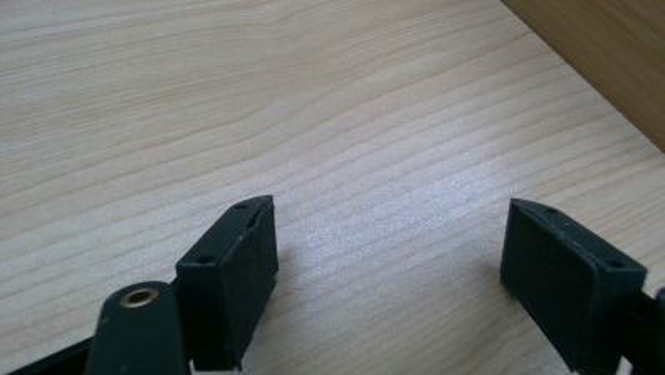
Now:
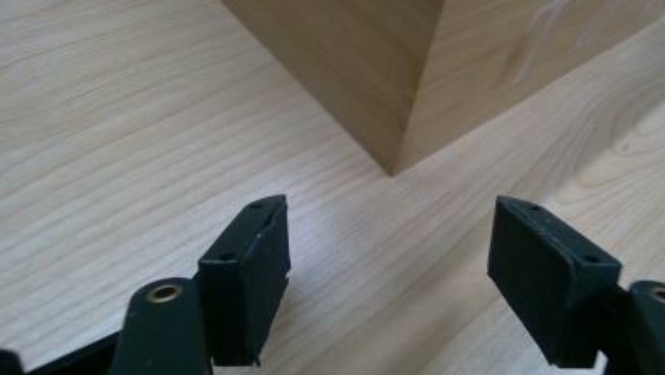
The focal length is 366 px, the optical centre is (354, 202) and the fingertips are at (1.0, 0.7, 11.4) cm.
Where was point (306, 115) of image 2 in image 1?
[570, 90]
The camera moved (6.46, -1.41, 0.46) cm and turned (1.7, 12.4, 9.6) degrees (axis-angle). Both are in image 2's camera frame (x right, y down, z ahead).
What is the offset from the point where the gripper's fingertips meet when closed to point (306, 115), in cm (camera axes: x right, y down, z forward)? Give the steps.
Same point in image 1: (570, 90)
Lens distortion: small
With the camera's turn undone = (570, 90) rotated by (-1.7, -12.4, -9.6) degrees = (455, 86)
Shift in x = 455 - 306 = 149 px
Pixels from centre = 455 - 354 = 101 px
Depth = (focal length · move right - pixels from centre · move ahead) / shift = (366 · 6.46 - 101 · 0.46) / 149 = (2364.36 - 46.46) / 149 = 2317.9 / 149 = 15.6 cm
Right of the camera = (x - centre x) · depth / focal length = (306 - 354) · 15.6 / 366 = -2.0 cm
Down from the camera = (y - centre y) · depth / focal length = (115 - 202) · 15.6 / 366 = -3.7 cm
From the fingertips = (right, down, depth) - fingertips = (-2.0, -3.7, 15.6) - (1.0, 0.7, 11.4) = (-3.0, -4.4, 4.2) cm
Between the fingers? no
